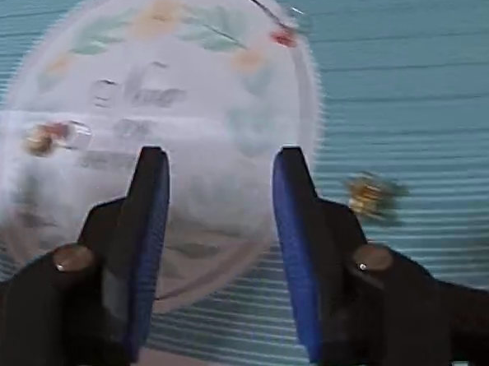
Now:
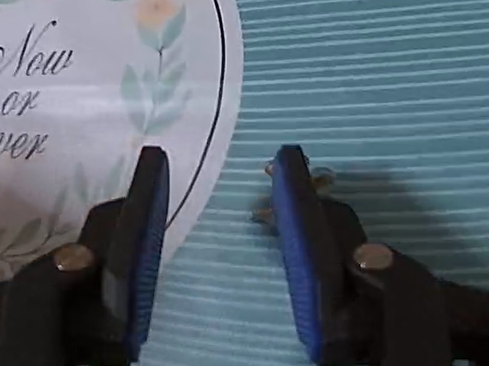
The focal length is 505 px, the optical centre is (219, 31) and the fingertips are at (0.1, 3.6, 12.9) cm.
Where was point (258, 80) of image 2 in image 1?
[334, 118]
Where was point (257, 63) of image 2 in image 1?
[333, 106]
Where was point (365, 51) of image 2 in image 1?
[411, 100]
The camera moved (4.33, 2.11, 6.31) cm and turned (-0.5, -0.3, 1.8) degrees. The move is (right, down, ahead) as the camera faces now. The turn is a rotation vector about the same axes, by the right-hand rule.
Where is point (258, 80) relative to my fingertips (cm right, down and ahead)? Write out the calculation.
In image 1: (334, 118)
Lens distortion: small
With the camera's turn undone = (334, 118) rotated by (0.5, 0.3, -1.8) degrees = (339, 110)
Parallax in x = 339 - 258 = 81 px
Pixels from centre = 339 - 219 = 120 px
Depth = (focal length * move right - pixels from centre * move ahead) / parallax = (505 * 4.33 - 120 * 6.31) / 81 = (2186.65 - 757.2) / 81 = 1429.45 / 81 = 17.6 cm
Right of the camera = (x - centre x) * depth / focal length = (258 - 219) * 17.6 / 505 = 1.4 cm
Down from the camera = (y - centre y) * depth / focal length = (80 - 31) * 17.6 / 505 = 1.7 cm
From the fingertips = (right, down, depth) - fingertips = (1.4, 1.7, 17.6) - (0.1, 3.6, 12.9) = (1.3, -1.9, 4.7) cm
Between the fingers? no
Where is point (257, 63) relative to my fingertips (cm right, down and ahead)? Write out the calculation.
In image 1: (333, 106)
Lens distortion: small
With the camera's turn undone = (333, 106) rotated by (0.5, 0.3, -1.8) degrees = (338, 98)
Parallax in x = 338 - 257 = 81 px
Pixels from centre = 338 - 219 = 119 px
Depth = (focal length * move right - pixels from centre * move ahead) / parallax = (505 * 4.33 - 119 * 6.31) / 81 = (2186.65 - 750.89) / 81 = 1435.76 / 81 = 17.7 cm
Right of the camera = (x - centre x) * depth / focal length = (257 - 219) * 17.7 / 505 = 1.3 cm
Down from the camera = (y - centre y) * depth / focal length = (63 - 31) * 17.7 / 505 = 1.1 cm
From the fingertips = (right, down, depth) - fingertips = (1.3, 1.1, 17.7) - (0.1, 3.6, 12.9) = (1.2, -2.5, 4.8) cm
Between the fingers? no
